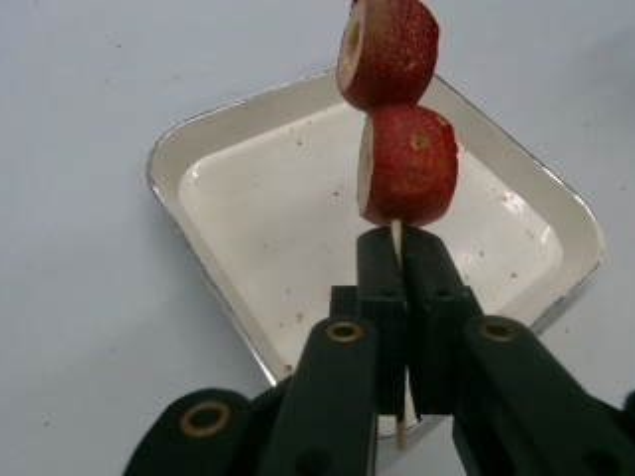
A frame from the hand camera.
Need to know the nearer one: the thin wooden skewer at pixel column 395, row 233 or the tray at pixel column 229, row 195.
The thin wooden skewer
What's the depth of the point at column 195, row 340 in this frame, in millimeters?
155 millimeters
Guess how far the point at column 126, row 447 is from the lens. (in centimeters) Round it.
14 centimeters
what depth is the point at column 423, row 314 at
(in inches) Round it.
3 inches
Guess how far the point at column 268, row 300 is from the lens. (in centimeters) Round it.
16 centimeters
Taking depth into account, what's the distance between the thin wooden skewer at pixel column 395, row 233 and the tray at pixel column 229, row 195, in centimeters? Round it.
11 centimeters
